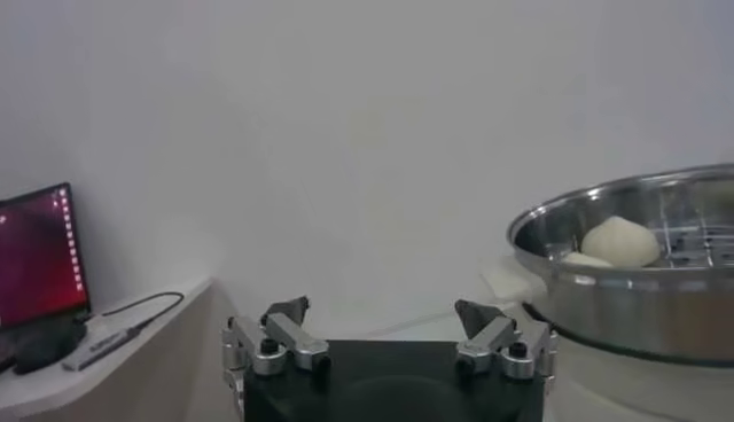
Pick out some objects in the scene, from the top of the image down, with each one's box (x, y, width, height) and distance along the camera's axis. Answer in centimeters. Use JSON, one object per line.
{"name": "stainless steel steamer", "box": [508, 164, 226, 202], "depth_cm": 25.6}
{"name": "black monitor", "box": [0, 183, 89, 148], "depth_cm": 68.4}
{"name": "white steamed bun", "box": [581, 216, 80, 51], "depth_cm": 41.4}
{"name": "white steamed bun", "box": [562, 252, 50, 15], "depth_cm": 42.3}

